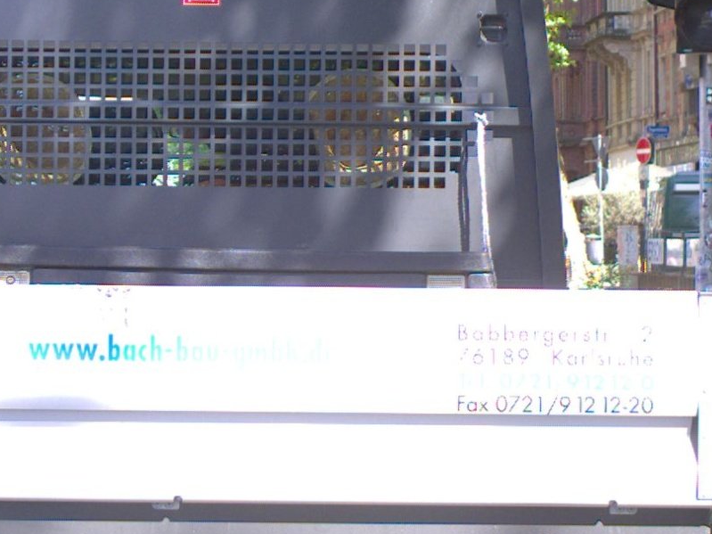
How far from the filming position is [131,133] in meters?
8.12

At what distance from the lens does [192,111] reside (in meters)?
8.13

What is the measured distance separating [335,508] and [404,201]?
2.48 m

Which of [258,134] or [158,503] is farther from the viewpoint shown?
[258,134]

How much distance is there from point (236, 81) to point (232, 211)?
13.8 inches

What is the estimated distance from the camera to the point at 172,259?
26.7ft

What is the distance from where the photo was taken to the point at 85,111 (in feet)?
26.7

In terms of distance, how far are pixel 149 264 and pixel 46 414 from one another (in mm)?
2406

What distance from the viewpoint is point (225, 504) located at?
5.73 meters

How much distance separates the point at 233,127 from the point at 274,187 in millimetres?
234

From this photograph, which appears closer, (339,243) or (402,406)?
(402,406)

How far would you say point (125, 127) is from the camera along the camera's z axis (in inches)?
319

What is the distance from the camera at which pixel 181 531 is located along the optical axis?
18.9 ft

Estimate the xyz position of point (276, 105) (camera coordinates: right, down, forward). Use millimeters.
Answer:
(-210, -425, 8100)

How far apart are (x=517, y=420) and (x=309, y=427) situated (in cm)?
39

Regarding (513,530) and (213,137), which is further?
(213,137)

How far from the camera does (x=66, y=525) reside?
226 inches

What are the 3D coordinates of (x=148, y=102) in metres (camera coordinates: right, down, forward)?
(-0.56, -0.44, 8.14)

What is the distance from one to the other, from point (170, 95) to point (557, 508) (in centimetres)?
258

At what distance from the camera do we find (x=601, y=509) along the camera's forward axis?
5.77 metres

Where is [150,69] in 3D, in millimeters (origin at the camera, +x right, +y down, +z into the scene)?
(-550, -522, 8152)
